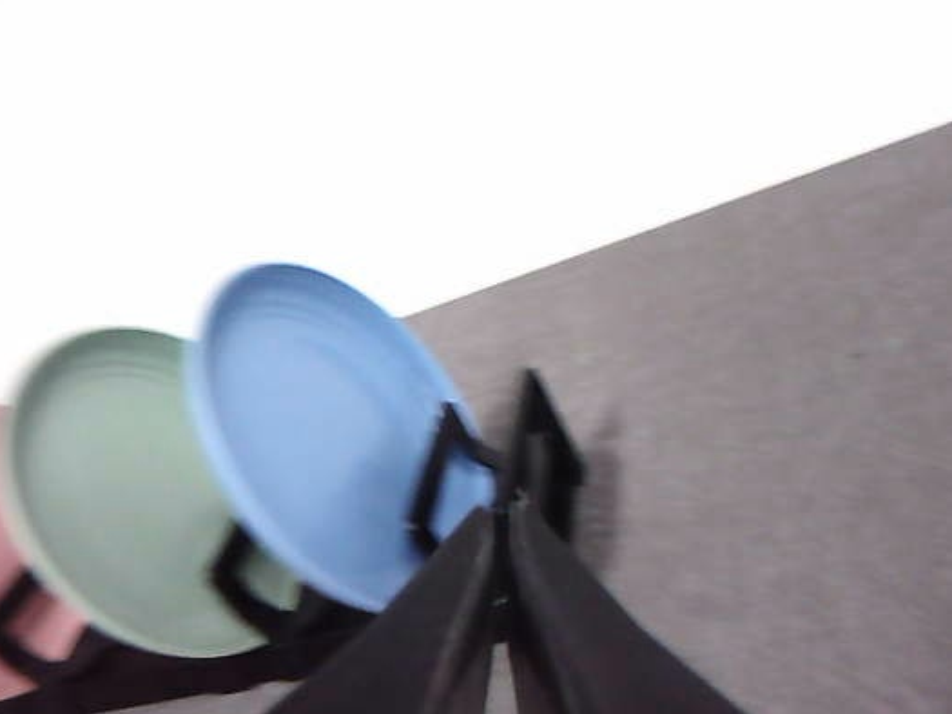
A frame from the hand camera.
the blue plate @ (329, 430) depth estimate ... 435 millimetres
lateral correction for the blue plate @ (329, 430) ... left
